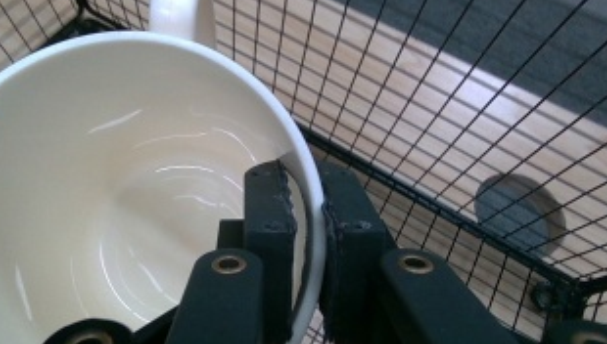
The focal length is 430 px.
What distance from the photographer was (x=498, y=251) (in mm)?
231

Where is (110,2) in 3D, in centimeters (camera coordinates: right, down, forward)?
(-13.2, -11.6, 27.8)

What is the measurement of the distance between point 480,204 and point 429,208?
0.034m

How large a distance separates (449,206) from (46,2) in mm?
285

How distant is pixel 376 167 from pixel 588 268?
4.71 inches

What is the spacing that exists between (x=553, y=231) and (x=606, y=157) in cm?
6.5

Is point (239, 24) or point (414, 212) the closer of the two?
point (414, 212)

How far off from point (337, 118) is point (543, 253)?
0.129 m

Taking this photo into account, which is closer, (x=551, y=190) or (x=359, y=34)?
(x=551, y=190)

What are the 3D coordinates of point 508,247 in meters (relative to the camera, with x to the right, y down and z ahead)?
(0.104, 0.039, 0.229)

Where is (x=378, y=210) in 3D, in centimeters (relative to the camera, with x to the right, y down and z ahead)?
(3.9, 2.0, 23.1)

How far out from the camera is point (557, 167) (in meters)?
0.262

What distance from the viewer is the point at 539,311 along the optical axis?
22.0 centimetres

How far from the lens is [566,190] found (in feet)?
0.838

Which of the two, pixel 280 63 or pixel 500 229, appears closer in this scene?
pixel 500 229

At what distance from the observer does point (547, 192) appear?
9.97 inches

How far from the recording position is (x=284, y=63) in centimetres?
27.2

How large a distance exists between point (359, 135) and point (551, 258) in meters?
0.119

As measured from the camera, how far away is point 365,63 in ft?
0.912

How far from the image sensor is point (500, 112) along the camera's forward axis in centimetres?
27.3

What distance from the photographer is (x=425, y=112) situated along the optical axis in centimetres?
26.6
